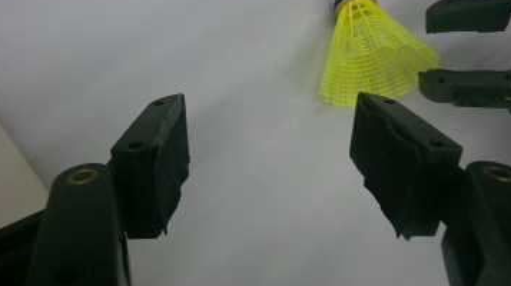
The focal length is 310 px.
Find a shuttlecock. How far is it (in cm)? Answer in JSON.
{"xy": [381, 62], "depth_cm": 19.5}
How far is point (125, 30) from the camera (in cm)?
19.9
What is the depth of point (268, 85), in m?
0.206
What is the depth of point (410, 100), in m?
0.219
